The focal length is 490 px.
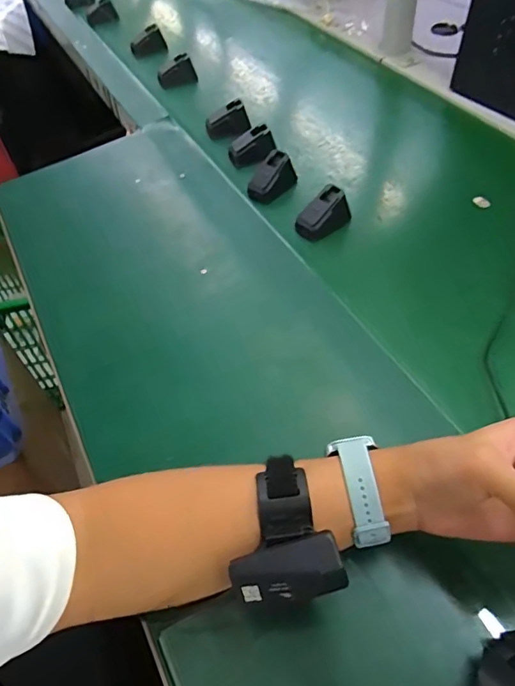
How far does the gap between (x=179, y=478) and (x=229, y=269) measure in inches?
10.66

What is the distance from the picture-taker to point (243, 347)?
50.1 centimetres

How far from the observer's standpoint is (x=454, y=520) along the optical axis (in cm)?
32.9

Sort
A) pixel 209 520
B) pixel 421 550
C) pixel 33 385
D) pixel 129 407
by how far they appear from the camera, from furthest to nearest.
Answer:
pixel 33 385 → pixel 129 407 → pixel 421 550 → pixel 209 520

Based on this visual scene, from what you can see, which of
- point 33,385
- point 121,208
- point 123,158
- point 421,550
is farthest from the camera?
point 33,385

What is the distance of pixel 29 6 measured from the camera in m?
1.34

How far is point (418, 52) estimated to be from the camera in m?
0.86

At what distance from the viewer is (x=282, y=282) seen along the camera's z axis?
51.2cm

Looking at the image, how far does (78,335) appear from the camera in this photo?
0.54 m

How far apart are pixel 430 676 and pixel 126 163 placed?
28.14 inches

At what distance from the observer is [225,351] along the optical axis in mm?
501

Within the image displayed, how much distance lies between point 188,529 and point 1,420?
556 millimetres

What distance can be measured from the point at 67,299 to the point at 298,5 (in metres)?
0.87

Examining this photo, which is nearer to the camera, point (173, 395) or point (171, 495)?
point (171, 495)

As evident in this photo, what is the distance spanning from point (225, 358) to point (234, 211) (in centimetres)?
20.6

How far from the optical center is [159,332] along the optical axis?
513 mm

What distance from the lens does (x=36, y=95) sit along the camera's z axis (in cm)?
141.3

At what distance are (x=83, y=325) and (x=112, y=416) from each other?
124mm

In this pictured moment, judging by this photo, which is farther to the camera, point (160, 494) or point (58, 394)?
point (58, 394)

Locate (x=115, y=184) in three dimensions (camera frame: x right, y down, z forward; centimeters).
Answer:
(-20.6, -23.0, 71.1)

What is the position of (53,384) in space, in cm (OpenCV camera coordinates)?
(-53.1, 10.8, 128.5)

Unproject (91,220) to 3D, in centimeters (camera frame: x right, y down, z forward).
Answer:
(-22.7, -16.8, 67.4)

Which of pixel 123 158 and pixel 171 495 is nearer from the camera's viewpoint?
pixel 171 495
